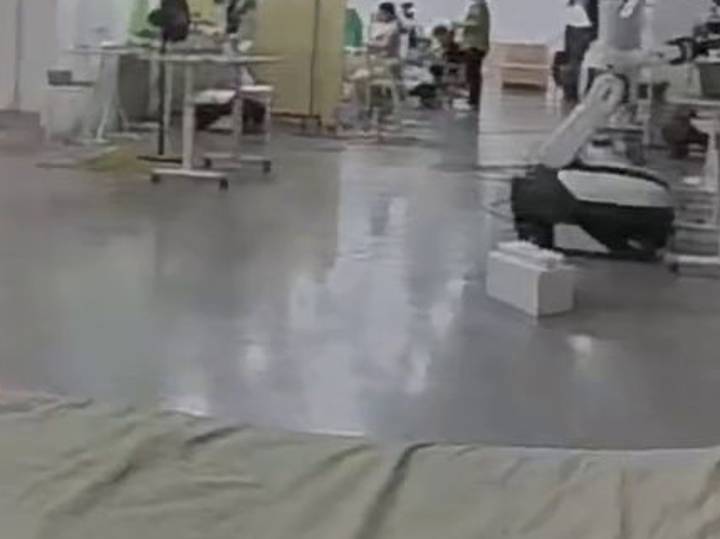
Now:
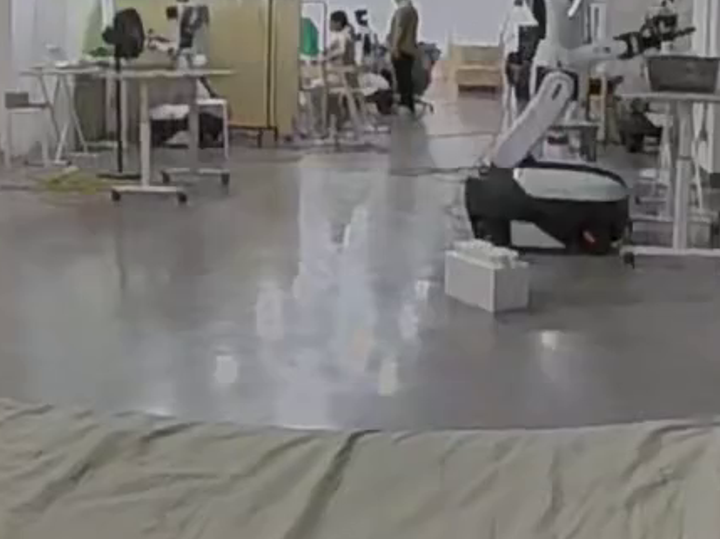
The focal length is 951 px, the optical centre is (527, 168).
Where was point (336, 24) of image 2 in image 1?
[383, 16]
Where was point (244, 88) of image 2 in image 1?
[288, 75]
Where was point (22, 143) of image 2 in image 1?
[63, 121]
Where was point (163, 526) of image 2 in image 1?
out of view
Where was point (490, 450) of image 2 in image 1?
[552, 470]
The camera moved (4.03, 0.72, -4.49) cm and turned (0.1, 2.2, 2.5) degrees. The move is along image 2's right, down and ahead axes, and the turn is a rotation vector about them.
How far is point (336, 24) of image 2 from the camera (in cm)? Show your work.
Match in image 1: (383, 16)
Lens distortion: small
Without the rotation = (383, 16) rotated by (-0.1, -2.2, -2.5) degrees = (339, 24)
Disparity in x = 339 - 336 = 3 px, too small to triangulate
Depth by eye ~ 692.1 cm
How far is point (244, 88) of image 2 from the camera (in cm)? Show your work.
Match in image 1: (288, 75)
Lens distortion: too large to triangulate
Depth by eye ~ 689.0 cm
